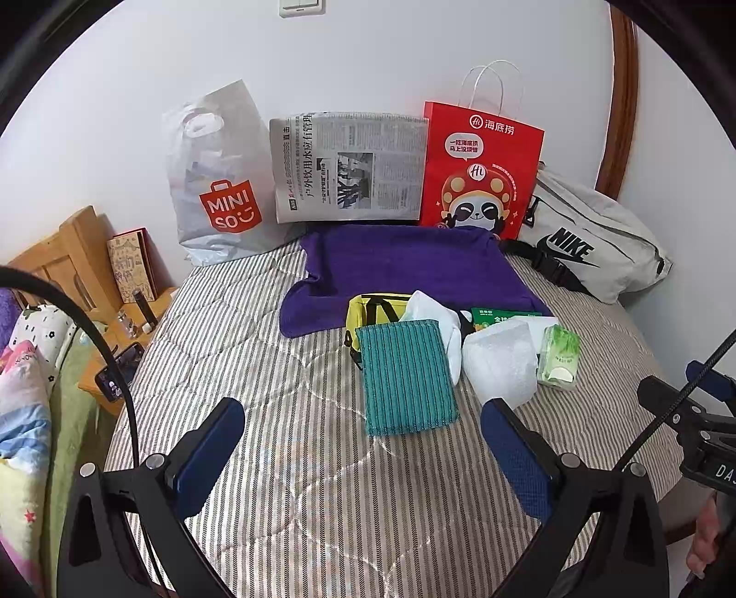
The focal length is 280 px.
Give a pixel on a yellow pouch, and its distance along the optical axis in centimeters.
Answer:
(373, 311), 32.9 centimeters

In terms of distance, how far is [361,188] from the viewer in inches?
18.03

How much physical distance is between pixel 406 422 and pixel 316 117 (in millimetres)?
462

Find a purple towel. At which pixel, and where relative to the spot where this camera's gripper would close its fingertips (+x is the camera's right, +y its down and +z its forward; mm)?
(414, 272), offset (83, -111, 317)

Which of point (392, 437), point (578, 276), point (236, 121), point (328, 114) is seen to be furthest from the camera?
point (578, 276)

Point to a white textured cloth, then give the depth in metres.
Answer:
(502, 364), 0.282 metres

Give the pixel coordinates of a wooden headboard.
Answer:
[69,258]

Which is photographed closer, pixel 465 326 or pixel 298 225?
pixel 465 326

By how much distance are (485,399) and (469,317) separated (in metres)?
0.12

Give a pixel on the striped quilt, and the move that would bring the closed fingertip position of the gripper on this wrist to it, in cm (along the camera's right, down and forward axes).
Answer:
[322, 483], offset (-3.7, 11.5, 9.4)

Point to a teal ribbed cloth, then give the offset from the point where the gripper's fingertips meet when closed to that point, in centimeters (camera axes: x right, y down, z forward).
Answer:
(407,377), offset (4.4, 2.3, 14.0)

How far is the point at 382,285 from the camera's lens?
16.51 inches

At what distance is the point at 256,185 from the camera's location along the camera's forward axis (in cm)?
37.4

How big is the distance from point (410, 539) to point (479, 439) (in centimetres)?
12.2

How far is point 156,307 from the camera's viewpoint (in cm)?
63.7

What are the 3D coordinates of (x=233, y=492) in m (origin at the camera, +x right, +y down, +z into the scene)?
(-0.123, 0.164, 0.210)

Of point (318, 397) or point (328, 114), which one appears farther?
point (328, 114)

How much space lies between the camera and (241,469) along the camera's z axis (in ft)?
0.75

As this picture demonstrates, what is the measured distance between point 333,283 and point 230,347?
0.584ft

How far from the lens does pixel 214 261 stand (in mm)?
462

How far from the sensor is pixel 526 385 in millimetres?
276

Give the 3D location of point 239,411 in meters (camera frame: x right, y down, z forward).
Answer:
(-0.048, 0.036, 0.099)

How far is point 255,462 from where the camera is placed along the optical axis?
0.772ft
